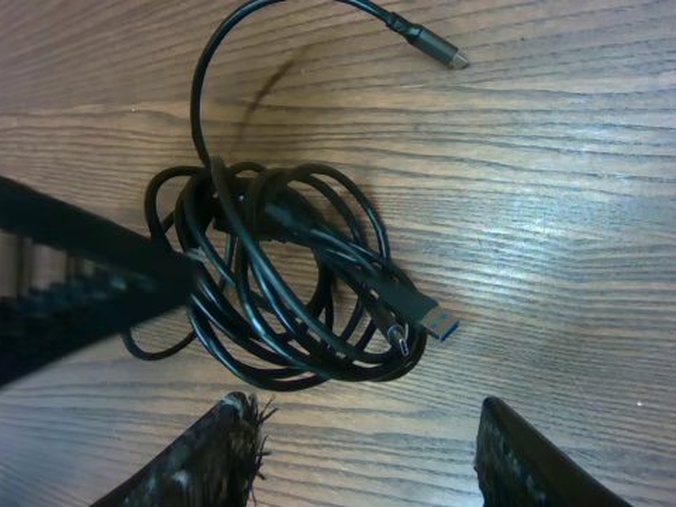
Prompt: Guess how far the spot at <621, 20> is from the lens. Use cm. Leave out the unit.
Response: 19.0

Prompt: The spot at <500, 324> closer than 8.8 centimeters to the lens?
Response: no

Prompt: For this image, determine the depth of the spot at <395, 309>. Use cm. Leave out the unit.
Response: 20.0

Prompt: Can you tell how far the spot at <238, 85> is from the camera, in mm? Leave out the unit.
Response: 285

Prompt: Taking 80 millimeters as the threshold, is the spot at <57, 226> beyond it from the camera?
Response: yes

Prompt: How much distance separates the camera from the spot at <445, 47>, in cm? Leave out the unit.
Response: 21.7

